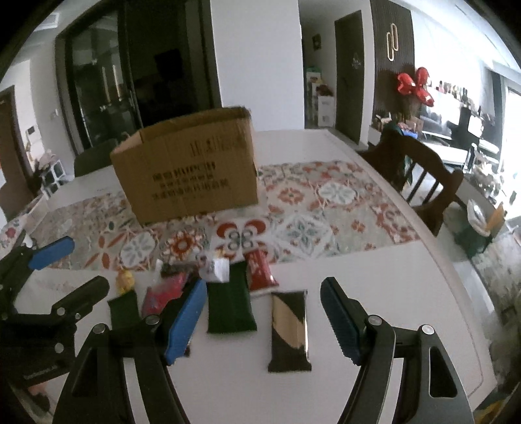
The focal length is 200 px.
A slot cut to match the width of the small red packet located at (261, 281) is used for the box located at (189, 165). Is the slot too narrow or too wide for it?
=> Too narrow
If you could just squeeze the box located at (189, 165) through an opening, would the small red packet located at (261, 281) make it through that same opening?
=> Yes
